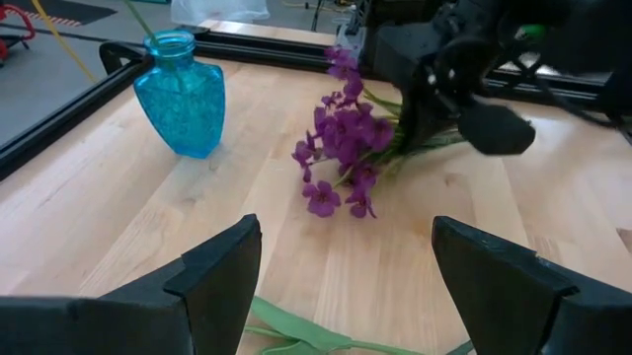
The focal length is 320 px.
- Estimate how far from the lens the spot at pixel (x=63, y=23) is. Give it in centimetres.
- 283 centimeters
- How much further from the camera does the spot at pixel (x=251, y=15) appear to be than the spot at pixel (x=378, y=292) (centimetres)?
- 178 centimeters
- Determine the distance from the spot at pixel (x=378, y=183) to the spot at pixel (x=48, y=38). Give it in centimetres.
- 338 centimeters
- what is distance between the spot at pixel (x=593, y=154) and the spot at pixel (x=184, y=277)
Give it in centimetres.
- 52 centimeters
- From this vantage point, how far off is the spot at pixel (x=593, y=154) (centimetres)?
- 41 centimeters
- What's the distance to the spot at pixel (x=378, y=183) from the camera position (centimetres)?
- 36 centimeters
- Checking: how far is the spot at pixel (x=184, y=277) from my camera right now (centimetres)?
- 6 centimeters
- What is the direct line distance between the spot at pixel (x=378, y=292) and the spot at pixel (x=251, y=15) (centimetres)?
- 217 centimeters
